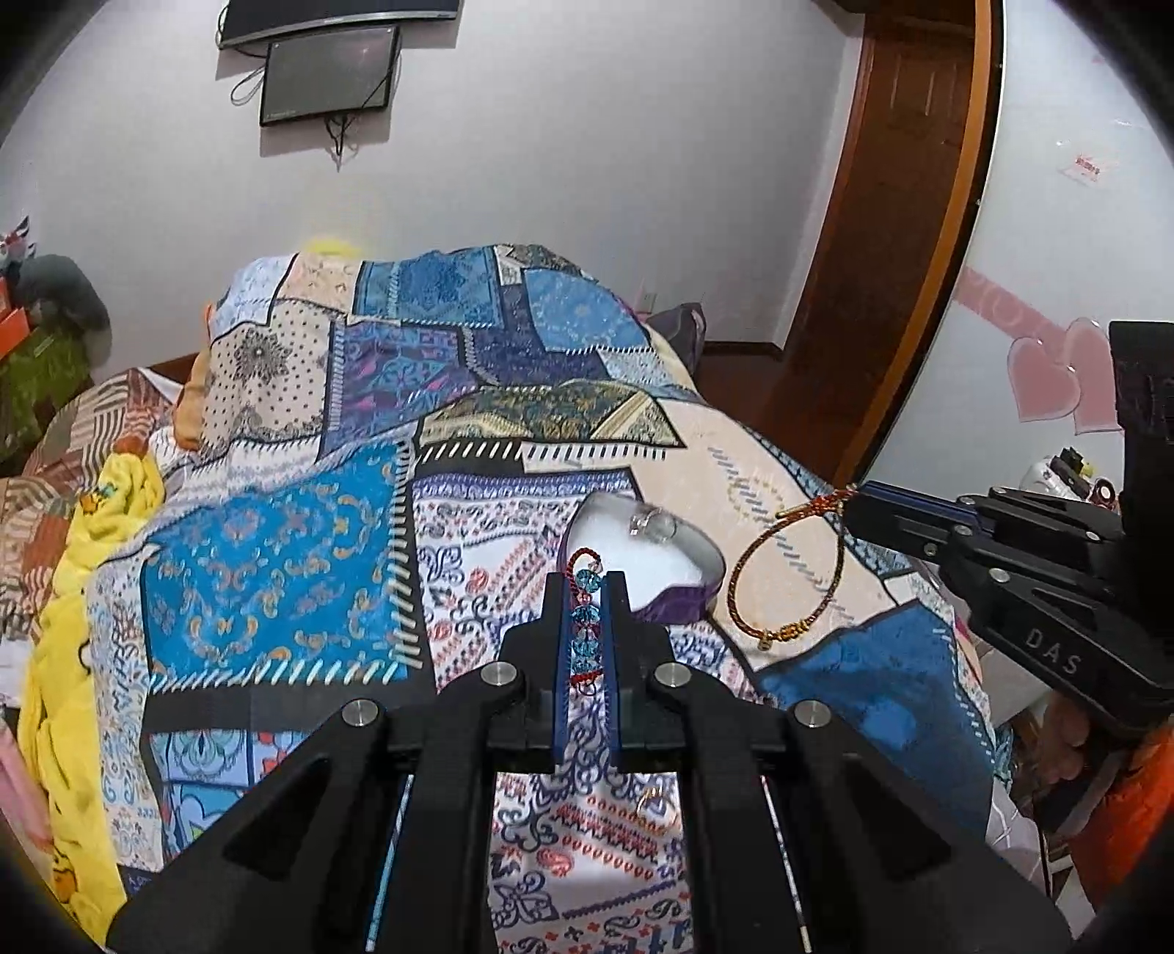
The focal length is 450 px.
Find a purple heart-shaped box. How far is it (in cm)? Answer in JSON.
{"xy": [660, 565], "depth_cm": 26.5}
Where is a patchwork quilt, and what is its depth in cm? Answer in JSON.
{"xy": [308, 529], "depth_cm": 25.9}
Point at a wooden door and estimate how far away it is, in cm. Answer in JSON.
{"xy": [902, 219], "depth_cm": 129.1}
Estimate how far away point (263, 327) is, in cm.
49.5
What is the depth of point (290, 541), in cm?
24.7
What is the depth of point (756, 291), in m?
1.95
